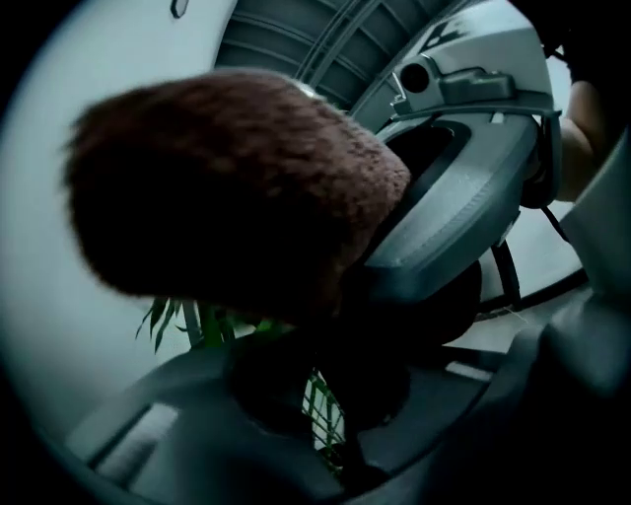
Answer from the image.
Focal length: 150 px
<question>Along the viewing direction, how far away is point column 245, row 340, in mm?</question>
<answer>59 mm</answer>
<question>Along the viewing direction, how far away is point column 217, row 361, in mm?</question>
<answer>40 mm</answer>
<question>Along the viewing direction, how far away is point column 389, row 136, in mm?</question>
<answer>89 mm</answer>
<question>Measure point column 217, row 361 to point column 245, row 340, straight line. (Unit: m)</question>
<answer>0.020 m</answer>
